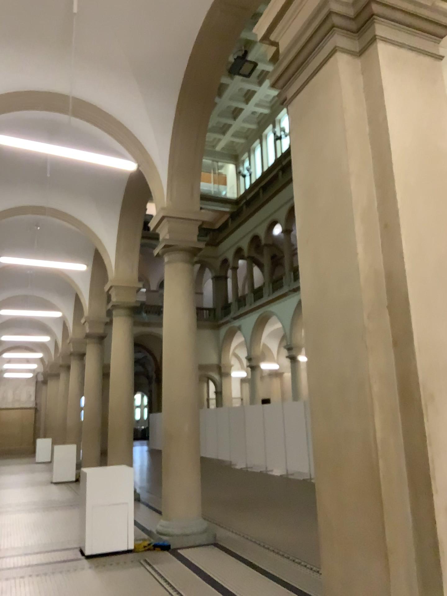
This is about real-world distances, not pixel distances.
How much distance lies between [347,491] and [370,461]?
0.98ft

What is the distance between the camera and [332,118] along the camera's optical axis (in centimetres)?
326

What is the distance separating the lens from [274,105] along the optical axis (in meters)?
3.99

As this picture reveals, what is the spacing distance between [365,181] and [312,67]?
1.03 metres

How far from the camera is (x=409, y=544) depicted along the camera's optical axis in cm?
257

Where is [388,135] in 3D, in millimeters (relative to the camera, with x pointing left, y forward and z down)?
(-1013, 3086, -994)

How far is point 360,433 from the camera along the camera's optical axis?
284cm

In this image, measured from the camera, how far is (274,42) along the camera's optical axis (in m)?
3.95

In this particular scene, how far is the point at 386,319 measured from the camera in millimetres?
2848

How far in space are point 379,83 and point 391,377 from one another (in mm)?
1833

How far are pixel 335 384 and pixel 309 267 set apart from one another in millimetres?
801

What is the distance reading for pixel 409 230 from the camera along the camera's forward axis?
292 cm

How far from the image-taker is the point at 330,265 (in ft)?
10.4

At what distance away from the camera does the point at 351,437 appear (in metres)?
2.91

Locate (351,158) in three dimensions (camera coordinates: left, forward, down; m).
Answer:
(-0.80, 3.14, -0.86)

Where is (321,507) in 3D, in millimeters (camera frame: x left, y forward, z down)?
(-588, 3037, 1281)
